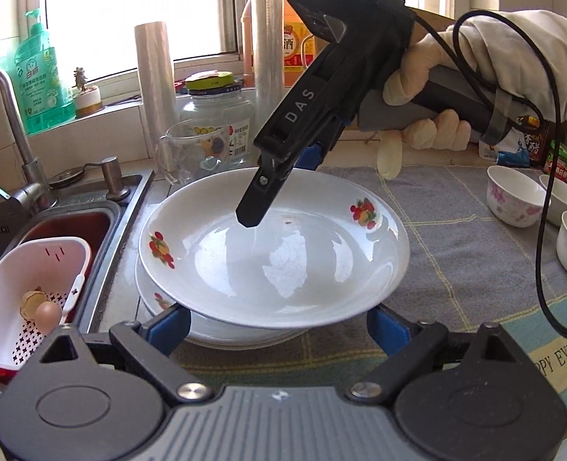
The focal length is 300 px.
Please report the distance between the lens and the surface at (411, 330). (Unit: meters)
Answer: Approximately 0.099 meters.
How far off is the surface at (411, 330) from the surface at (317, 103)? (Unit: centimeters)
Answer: Approximately 11.4 centimeters.
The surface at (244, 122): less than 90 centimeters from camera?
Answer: Yes.
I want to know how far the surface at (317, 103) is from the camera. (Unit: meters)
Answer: Approximately 0.140 meters.
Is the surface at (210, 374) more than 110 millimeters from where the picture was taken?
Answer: Yes.
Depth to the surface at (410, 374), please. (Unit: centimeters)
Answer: Approximately 6.4 centimeters.
